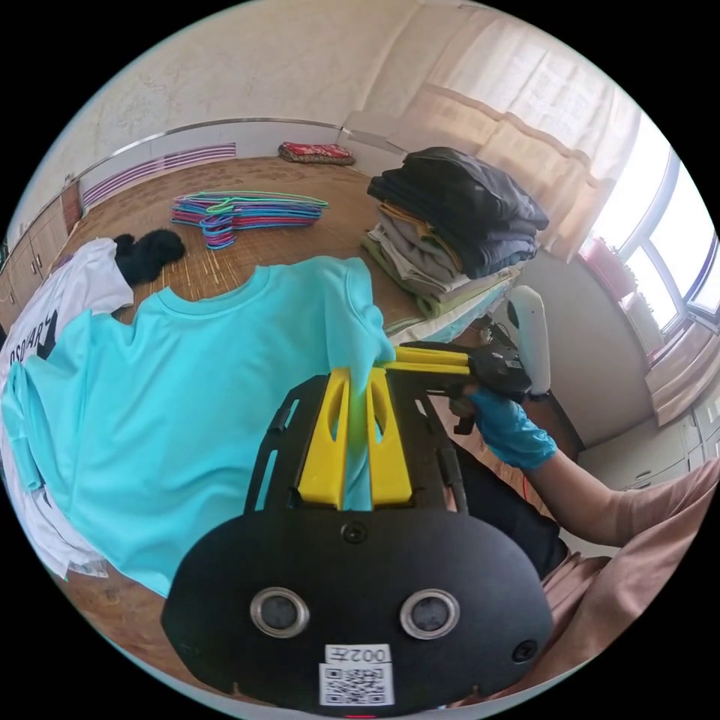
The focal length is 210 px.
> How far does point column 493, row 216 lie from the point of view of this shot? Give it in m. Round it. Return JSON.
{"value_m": 0.29}
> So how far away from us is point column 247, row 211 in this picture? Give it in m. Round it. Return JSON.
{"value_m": 0.47}
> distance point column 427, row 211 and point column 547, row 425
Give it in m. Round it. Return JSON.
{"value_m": 2.14}
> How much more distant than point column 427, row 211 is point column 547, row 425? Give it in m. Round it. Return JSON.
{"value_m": 1.11}
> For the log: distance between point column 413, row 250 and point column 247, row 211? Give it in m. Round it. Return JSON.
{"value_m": 0.51}
